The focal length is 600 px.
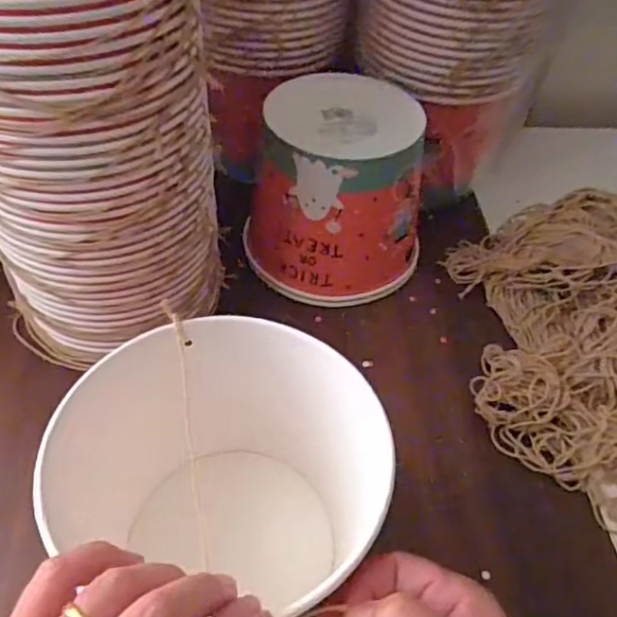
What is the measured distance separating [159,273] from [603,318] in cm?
34.4

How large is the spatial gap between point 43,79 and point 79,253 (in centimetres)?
11.7

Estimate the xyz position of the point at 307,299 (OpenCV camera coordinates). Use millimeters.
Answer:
(-1, -8, 530)

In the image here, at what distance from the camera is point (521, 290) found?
0.53 meters

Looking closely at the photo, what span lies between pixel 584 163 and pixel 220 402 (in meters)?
0.72

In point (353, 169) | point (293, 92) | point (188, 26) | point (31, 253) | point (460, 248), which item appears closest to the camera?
point (188, 26)

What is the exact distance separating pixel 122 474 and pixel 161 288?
0.15 metres

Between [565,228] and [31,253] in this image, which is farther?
[565,228]

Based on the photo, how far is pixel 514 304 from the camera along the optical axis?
1.724 feet

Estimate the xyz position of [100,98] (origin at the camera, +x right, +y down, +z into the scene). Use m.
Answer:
(-0.111, -0.112, 0.317)

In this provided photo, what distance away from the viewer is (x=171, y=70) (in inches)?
13.37

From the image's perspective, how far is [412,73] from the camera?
51.1cm

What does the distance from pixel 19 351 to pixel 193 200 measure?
0.20 meters

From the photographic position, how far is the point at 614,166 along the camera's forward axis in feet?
2.71

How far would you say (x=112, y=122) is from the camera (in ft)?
1.08

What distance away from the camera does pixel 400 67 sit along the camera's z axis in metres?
0.51

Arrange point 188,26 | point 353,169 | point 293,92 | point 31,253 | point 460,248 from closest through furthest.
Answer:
point 188,26 < point 31,253 < point 353,169 < point 293,92 < point 460,248

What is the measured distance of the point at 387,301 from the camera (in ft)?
1.75

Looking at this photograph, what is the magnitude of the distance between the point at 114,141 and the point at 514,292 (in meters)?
0.36

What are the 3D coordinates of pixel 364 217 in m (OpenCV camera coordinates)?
(0.044, -0.072, 0.467)

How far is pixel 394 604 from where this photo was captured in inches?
9.09

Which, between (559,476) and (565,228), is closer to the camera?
(559,476)

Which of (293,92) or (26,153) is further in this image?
(293,92)
